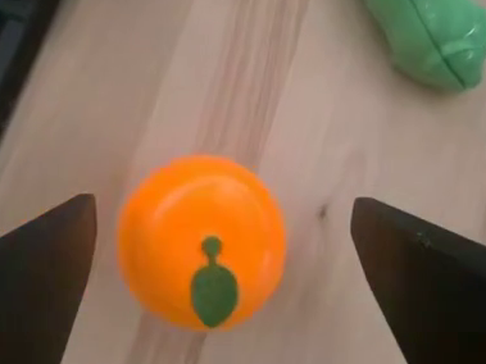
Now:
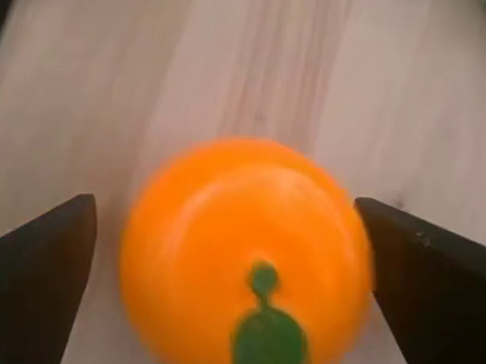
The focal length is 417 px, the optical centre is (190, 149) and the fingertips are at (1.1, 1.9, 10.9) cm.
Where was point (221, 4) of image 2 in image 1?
[196, 56]
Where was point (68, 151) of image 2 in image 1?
[79, 158]
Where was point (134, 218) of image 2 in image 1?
[126, 209]
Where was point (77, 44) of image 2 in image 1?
[87, 82]
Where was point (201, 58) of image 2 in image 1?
[180, 95]
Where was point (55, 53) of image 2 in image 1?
[71, 88]
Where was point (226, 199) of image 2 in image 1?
[190, 197]
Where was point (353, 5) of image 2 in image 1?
[294, 59]
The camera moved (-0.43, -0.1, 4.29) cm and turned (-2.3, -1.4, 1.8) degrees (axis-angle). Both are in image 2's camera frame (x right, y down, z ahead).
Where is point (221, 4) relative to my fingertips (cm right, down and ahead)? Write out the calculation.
Match in image 1: (196, 56)
Lens distortion: small
With the camera's turn undone = (196, 56) rotated by (2.3, 1.4, -1.8) degrees = (203, 38)
Disparity in y = 38 - 4 = 34 px
Pixels from centre = 38 - 149 = -111 px
Depth = (focal length × move down - pixels from centre × move ahead) / disparity = (417 × (-0.1) - (-111) × 4.29) / 34 = (-41.7 - (-476.19)) / 34 = 434.49 / 34 = 12.8 cm
Right of the camera = (x - centre x) × depth / focal length = (221 - 190) × 12.8 / 417 = 1.0 cm
Down from the camera = (y - centre y) × depth / focal length = (4 - 149) × 12.8 / 417 = -4.5 cm
From the fingertips = (right, down, depth) - fingertips = (1.0, -4.5, 12.8) - (1.1, 1.9, 10.9) = (-0.1, -6.4, 1.9) cm
Between the fingers? no
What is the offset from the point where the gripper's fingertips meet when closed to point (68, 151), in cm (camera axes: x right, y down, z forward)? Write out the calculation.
Match in image 1: (79, 158)
Lens distortion: small
With the camera's turn undone = (79, 158) rotated by (2.3, 1.4, -1.8) degrees = (90, 145)
Disparity in x = 90 - 68 = 22 px
Pixels from centre = 90 - 190 = -100 px
Depth = (focal length × move right - pixels from centre × move ahead) / disparity = (417 × (-0.43) - (-100) × 4.29) / 22 = (-179.31 - (-429)) / 22 = 249.69 / 22 = 11.3 cm
Right of the camera = (x - centre x) × depth / focal length = (68 - 190) × 11.3 / 417 = -3.3 cm
Down from the camera = (y - centre y) × depth / focal length = (151 - 149) × 11.3 / 417 = 0.1 cm
From the fingertips = (right, down, depth) - fingertips = (-3.3, 0.1, 11.3) - (1.1, 1.9, 10.9) = (-4.4, -1.8, 0.4) cm
Between the fingers? maybe
